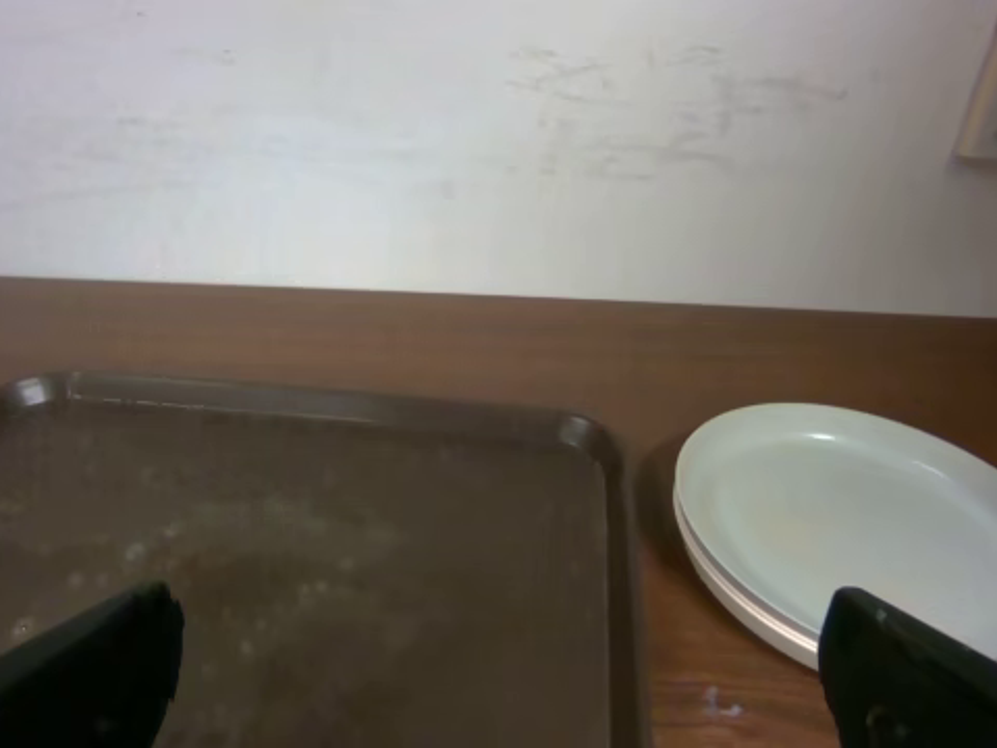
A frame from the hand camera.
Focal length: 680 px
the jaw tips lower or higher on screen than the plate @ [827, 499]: lower
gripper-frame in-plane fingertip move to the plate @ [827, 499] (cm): right: 17.8 / down: 14.3
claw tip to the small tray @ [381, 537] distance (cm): 26.1
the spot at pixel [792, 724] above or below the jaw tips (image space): below
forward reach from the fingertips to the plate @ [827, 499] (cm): 23.2
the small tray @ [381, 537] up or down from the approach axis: down
